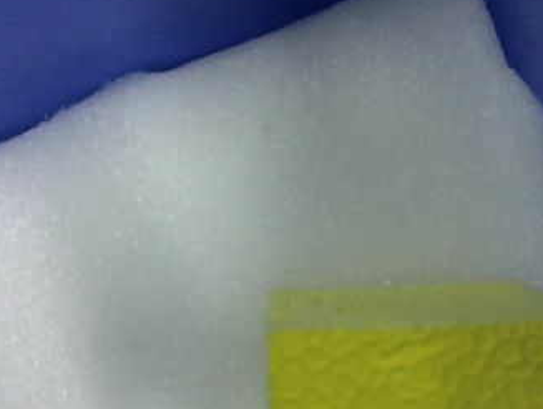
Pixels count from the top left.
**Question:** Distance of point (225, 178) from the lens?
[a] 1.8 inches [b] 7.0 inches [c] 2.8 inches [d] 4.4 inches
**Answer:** [b]

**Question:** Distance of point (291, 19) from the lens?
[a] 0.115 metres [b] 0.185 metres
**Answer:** [b]

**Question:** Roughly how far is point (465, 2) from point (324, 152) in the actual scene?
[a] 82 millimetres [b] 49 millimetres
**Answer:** [b]

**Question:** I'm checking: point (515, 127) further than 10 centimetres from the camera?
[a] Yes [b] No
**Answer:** [a]

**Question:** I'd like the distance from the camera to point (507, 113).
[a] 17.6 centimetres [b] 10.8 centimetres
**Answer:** [a]

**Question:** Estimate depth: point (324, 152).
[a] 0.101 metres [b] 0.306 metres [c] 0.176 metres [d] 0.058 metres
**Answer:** [c]

